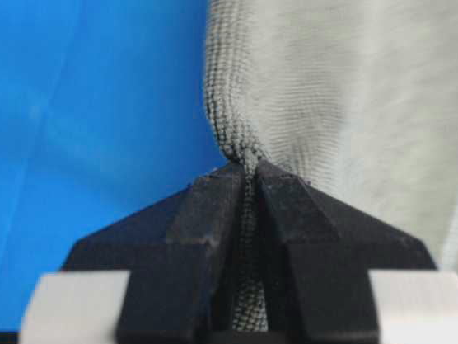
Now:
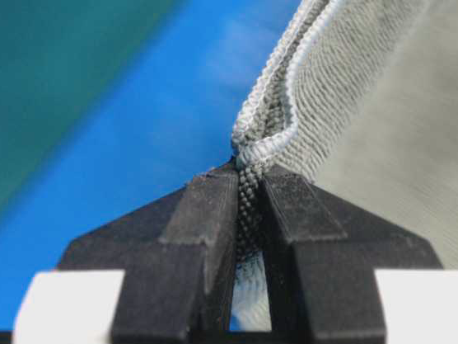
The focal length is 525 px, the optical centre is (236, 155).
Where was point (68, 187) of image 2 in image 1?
out of view
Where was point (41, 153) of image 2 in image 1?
out of view
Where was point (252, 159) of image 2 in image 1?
moved
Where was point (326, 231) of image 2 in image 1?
on the gripper
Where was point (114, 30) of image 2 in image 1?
out of view
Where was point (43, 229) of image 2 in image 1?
out of view
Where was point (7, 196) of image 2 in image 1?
out of view
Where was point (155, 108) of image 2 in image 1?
out of view
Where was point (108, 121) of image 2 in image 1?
out of view
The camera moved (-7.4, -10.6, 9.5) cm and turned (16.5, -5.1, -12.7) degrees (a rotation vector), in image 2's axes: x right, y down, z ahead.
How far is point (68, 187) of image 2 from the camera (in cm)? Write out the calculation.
Match in image 1: out of view, so can't triangulate
Estimated depth ≈ 22.7 cm
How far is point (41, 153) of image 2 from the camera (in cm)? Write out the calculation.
Match in image 1: out of view, so can't triangulate
Estimated depth ≈ 23.2 cm
